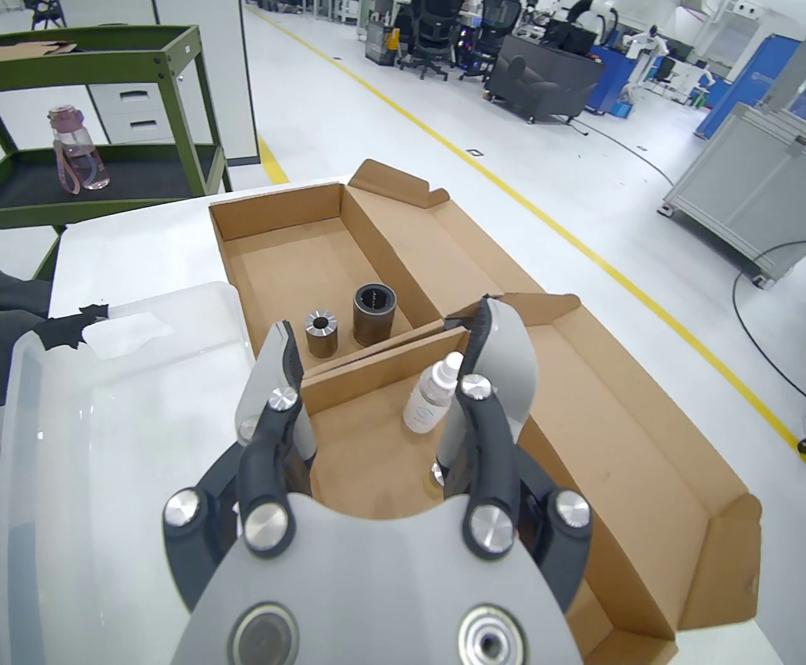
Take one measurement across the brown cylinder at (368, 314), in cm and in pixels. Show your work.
Physical size: about 4.8 cm
Opposite edges: (353, 314), (393, 314)
Size in pixels = 393 - 353 = 40 px
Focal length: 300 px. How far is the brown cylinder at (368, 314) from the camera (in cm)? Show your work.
Distance = focal length * physical size / size in pixels = 300 * 4.8 / 40 = 36.0 cm
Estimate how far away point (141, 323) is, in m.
0.30
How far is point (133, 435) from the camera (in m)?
0.30
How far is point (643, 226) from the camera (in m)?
2.06
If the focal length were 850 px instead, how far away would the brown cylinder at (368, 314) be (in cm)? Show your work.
Distance = focal length * physical size / size in pixels = 850 * 4.8 / 40 = 102.0 cm
